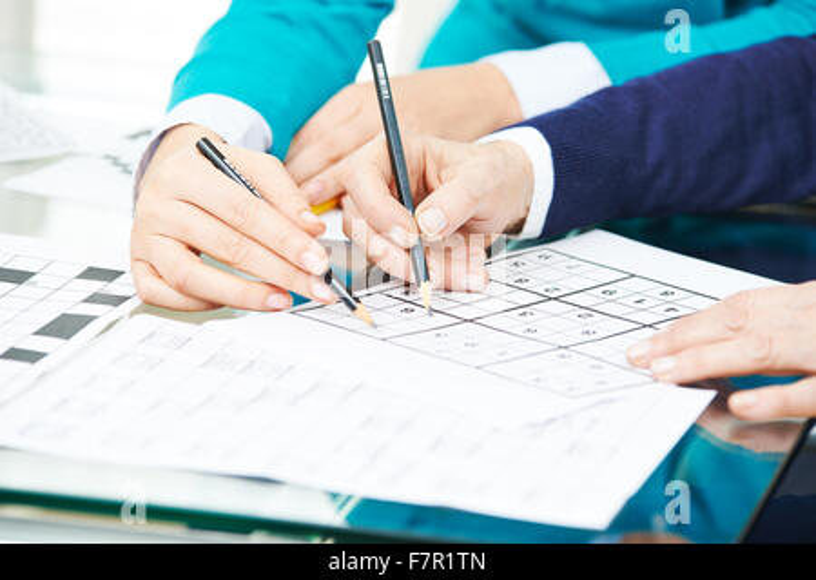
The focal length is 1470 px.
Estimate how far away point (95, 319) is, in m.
0.78
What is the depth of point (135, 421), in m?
0.68
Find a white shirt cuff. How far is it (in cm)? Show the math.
Position in the image: (214, 120)
Edge pixels: (151, 136), (262, 116)
Span in the image = sqrt((262 - 151)**2 + (136 - 116)**2) = 113 px
Physical span ~ 7.1 cm
Distance from the camera = focal length * physical span / span in the image = 1470 * 7.1 / 113 = 92.4 cm
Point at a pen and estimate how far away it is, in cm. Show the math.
Position in the image: (398, 164)
Edge pixels: (372, 40), (430, 312)
Span in the image = sqrt((430 - 372)**2 + (312 - 40)**2) = 278 px
Physical span ~ 15.8 cm
Distance from the camera = focal length * physical span / span in the image = 1470 * 15.8 / 278 = 83.5 cm
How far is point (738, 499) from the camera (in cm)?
66.5
